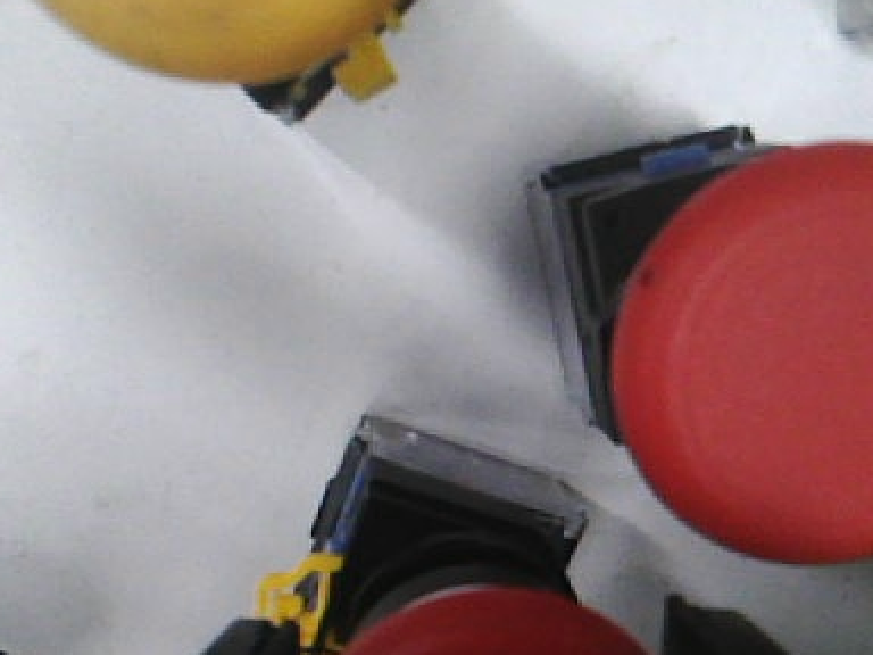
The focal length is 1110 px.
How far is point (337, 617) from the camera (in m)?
0.14
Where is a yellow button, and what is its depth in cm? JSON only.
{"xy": [248, 10], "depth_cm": 8.8}
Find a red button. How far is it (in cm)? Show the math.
Pixel: (828, 335)
Edges: (826, 144), (826, 560)
Span in pixels = 560 − 144 = 416 px
Physical span ≈ 3.8 cm
Distance from the camera = focal length × physical span / span in pixels = 1110 × 3.8 / 416 = 10.1 cm
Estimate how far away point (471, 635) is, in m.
0.10
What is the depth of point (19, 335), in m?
0.17
